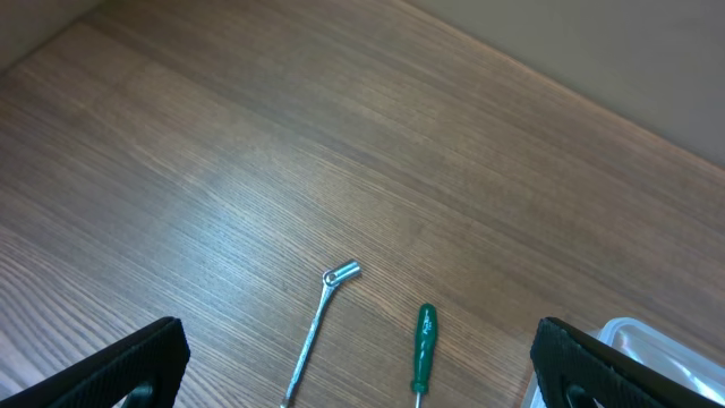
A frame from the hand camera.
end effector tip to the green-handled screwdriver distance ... 0.25 m.
